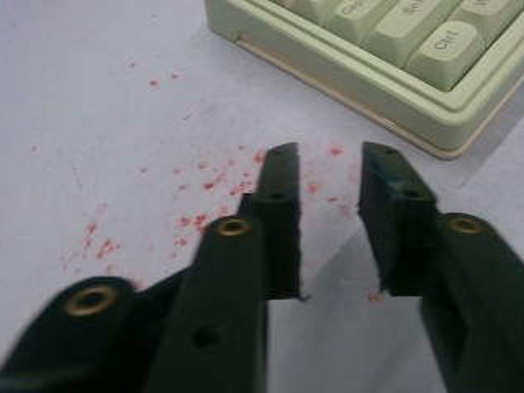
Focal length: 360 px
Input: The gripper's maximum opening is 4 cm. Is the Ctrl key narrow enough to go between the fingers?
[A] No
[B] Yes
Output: [B] Yes
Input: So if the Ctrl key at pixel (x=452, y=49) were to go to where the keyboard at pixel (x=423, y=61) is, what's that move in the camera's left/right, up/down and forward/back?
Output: Left 0.9 cm; down 0.3 cm; forward 0.3 cm
